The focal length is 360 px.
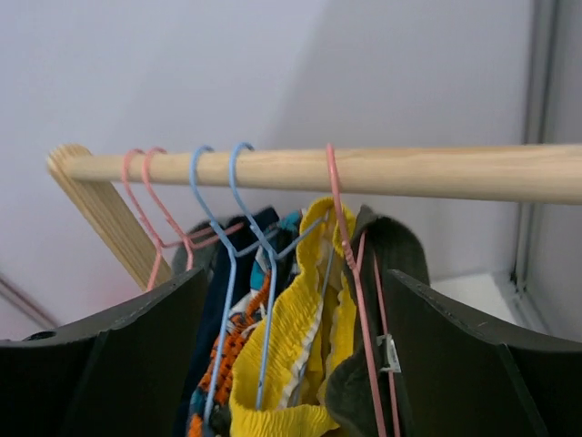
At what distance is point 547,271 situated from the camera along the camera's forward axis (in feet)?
2.183

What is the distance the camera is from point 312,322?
0.383m

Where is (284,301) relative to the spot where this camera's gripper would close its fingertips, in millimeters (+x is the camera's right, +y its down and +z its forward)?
(-4, 60, 210)

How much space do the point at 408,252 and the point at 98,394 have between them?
0.351 meters

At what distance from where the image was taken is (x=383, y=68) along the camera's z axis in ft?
1.668

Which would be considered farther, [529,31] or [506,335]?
[529,31]

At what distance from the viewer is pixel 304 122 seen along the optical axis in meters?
0.575

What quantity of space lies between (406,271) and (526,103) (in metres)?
0.360

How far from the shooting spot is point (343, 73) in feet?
1.694

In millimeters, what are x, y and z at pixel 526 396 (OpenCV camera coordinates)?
(38, 27, 56)

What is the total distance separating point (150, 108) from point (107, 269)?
1.511 ft

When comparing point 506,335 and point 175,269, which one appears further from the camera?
point 175,269

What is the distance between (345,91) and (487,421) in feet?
1.736

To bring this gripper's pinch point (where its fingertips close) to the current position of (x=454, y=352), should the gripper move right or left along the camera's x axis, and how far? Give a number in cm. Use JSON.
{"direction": "right", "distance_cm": 3.8}

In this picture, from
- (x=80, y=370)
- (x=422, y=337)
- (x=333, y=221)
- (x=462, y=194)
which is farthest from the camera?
(x=333, y=221)

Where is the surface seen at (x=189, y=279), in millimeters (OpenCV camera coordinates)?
(-35, 19, 125)

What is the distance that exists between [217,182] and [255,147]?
0.364 meters

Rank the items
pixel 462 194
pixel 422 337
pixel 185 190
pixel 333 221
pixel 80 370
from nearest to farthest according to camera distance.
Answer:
1. pixel 80 370
2. pixel 422 337
3. pixel 462 194
4. pixel 333 221
5. pixel 185 190

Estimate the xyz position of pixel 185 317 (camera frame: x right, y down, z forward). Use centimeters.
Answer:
(-3.5, 3.1, 11.8)

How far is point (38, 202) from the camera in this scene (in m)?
0.724

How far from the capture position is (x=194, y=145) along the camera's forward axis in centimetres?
61.5

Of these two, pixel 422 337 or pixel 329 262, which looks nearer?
pixel 422 337

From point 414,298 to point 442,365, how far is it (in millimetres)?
24

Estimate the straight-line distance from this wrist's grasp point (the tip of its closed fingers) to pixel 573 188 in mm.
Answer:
134

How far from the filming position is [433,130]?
572 millimetres

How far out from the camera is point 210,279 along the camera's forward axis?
432mm

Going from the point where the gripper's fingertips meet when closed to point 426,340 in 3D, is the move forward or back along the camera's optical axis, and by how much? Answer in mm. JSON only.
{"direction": "back", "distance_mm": 54}
